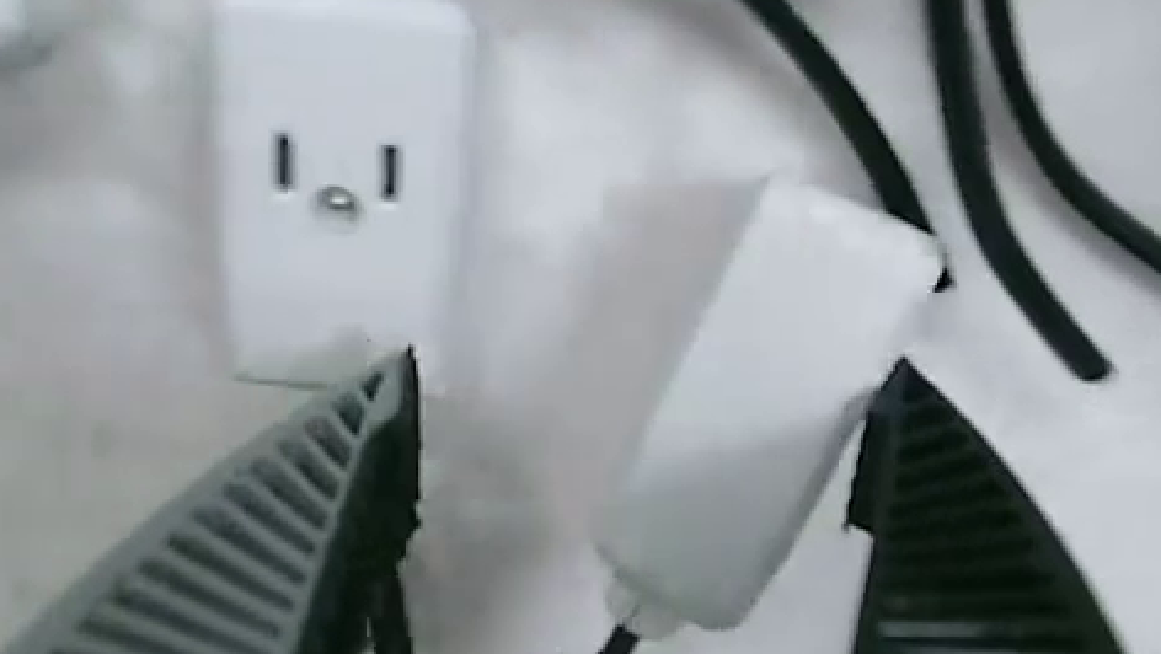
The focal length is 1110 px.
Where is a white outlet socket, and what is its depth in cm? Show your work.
Position in the image: (345, 104)
Edge pixels: (214, 172), (472, 185)
Span in the image = sqrt((472 - 214)^2 + (185 - 172)^2) = 258 px
Physical span ≈ 3.2 cm
Distance = focal length * physical span / span in the image = 1110 * 3.2 / 258 = 13.8 cm
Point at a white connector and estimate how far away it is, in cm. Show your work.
Position in the image: (825, 288)
Edge pixels: (657, 635), (862, 207)
Span in the image = sqrt((862 - 657)^2 + (635 - 207)^2) = 475 px
Physical span ≈ 5.9 cm
Distance = focal length * physical span / span in the image = 1110 * 5.9 / 475 = 13.8 cm
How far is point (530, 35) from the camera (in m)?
0.142
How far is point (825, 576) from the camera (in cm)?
15.6
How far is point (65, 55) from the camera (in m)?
0.152
